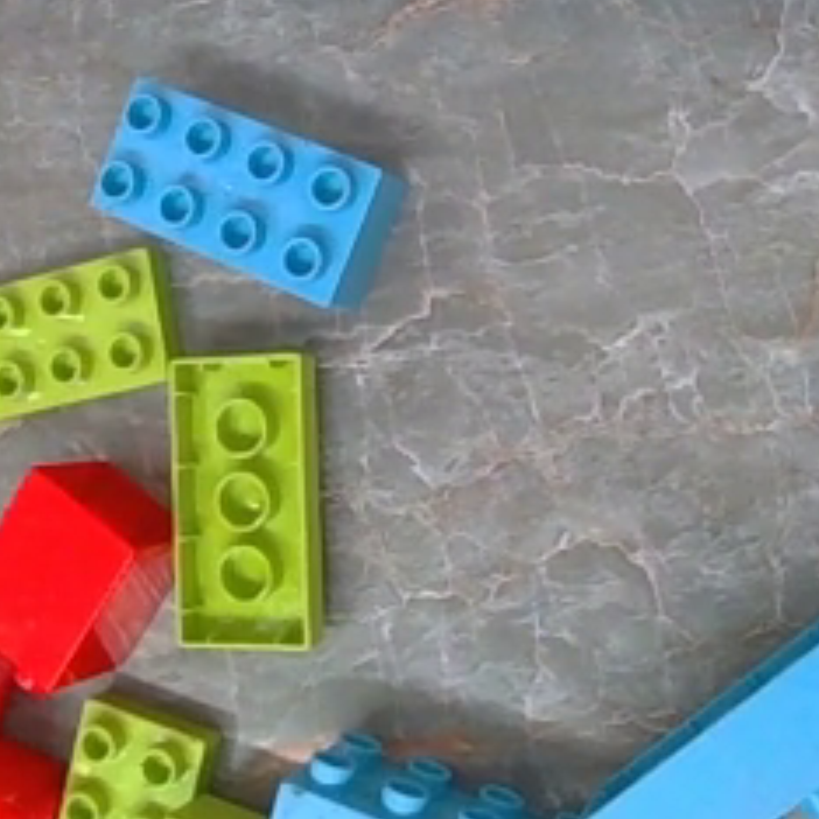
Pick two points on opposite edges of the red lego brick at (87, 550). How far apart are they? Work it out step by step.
True size ≈ 4.6 cm
Edge pixels: (15, 659), (131, 484)
Size in the image = √((131 - 15)² + (659 - 484)²) = 210 px
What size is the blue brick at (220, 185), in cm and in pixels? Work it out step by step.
True size ≈ 6.5 cm
Edge pixels: (114, 145), (378, 247)
Size in the image = √((378 - 114)² + (247 - 145)²) = 283 px
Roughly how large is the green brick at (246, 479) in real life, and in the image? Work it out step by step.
True size ≈ 6.5 cm
Edge pixels: (244, 355), (250, 649)
Size in the image = √((250 - 244)² + (649 - 355)²) = 294 px
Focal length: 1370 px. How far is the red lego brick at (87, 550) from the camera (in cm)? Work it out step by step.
Depth = focal length × true size / size in the image = 1370 × 4.6 / 210 = 30.0 cm
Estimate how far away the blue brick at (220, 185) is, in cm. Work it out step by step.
Depth = focal length × true size / size in the image = 1370 × 6.5 / 283 = 31.5 cm
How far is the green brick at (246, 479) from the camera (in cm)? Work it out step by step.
Depth = focal length × true size / size in the image = 1370 × 6.5 / 294 = 30.3 cm
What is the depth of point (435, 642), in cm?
29.6
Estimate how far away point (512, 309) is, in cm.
29.4
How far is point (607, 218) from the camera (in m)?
0.288
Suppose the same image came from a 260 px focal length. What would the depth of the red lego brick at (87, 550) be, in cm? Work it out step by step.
Depth = focal length × true size / size in the image = 260 × 4.6 / 210 = 5.7 cm
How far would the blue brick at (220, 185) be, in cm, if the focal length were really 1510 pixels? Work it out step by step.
Depth = focal length × true size / size in the image = 1510 × 6.5 / 283 = 34.7 cm
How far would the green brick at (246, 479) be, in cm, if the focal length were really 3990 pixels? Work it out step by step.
Depth = focal length × true size / size in the image = 3990 × 6.5 / 294 = 88.2 cm
